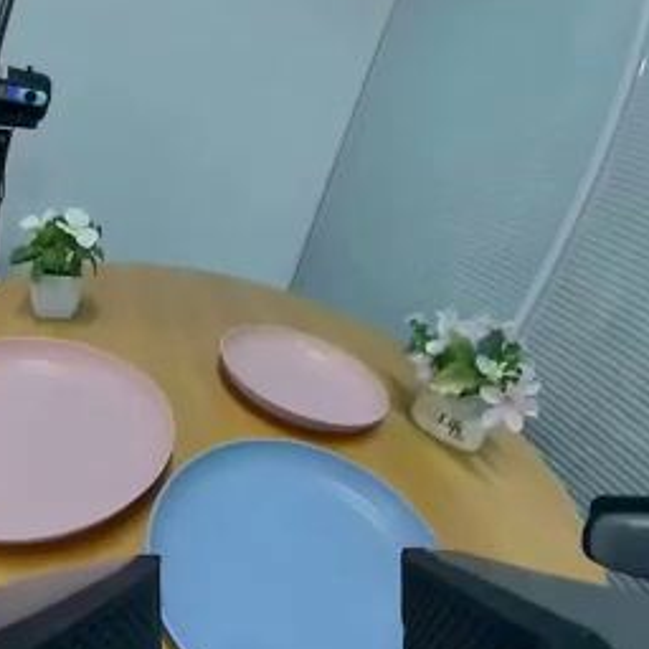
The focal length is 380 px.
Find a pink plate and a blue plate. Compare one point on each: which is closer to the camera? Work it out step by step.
Pink plate: at (300, 379), depth ≈ 55.5 cm
Blue plate: at (277, 541), depth ≈ 29.3 cm
Compare the depths: 29.3 < 55.5
Closer: blue plate
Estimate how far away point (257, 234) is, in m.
1.69
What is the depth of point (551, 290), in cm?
87.4
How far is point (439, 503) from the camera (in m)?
0.42
